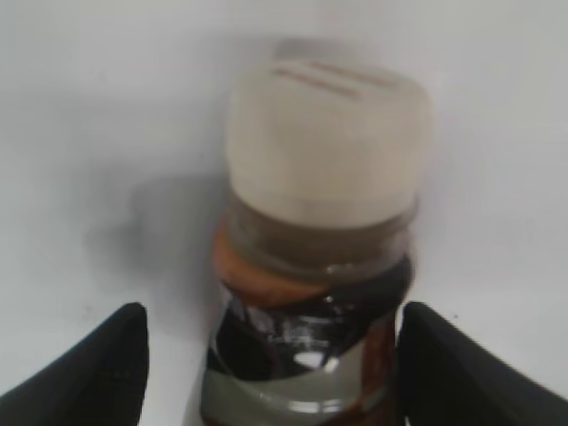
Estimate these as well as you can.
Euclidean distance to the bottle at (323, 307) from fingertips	5.4 cm
